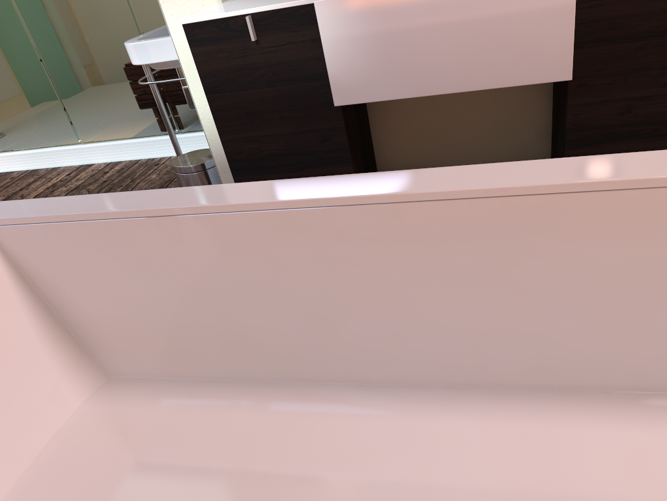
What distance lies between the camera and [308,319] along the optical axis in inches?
41.0

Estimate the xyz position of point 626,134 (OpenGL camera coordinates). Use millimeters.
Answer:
(803, 382, -1583)

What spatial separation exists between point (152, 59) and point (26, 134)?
1.86 m

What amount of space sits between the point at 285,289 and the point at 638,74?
1133mm

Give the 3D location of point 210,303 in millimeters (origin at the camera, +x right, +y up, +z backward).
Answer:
(-229, -55, -1072)

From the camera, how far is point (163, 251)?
1.02 metres

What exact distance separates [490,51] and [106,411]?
1227 millimetres

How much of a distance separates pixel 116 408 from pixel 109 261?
0.29 m

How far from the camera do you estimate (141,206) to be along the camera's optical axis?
990 millimetres

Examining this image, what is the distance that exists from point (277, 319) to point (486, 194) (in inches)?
17.4

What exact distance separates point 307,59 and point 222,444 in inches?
43.9

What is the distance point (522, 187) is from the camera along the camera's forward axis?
31.9 inches

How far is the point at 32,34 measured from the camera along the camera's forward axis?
3279 millimetres

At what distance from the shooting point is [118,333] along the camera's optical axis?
117 cm

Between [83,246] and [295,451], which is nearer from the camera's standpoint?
[295,451]

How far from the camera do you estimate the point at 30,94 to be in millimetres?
3504

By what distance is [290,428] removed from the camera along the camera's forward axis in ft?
3.31

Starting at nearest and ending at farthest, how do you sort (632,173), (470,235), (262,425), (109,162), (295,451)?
(632,173) → (470,235) → (295,451) → (262,425) → (109,162)

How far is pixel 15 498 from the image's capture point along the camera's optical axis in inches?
38.7

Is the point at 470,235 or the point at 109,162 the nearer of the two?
the point at 470,235

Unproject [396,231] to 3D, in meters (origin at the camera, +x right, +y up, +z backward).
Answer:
(0.10, 0.07, -0.90)

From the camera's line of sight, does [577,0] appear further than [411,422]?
Yes

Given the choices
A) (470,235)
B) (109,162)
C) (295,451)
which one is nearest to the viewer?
(470,235)
